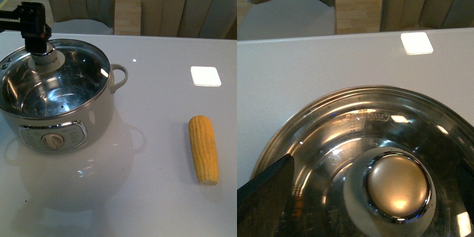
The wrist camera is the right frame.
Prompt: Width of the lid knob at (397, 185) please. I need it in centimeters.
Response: 3.9 cm

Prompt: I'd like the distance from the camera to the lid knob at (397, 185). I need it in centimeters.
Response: 12.6 cm

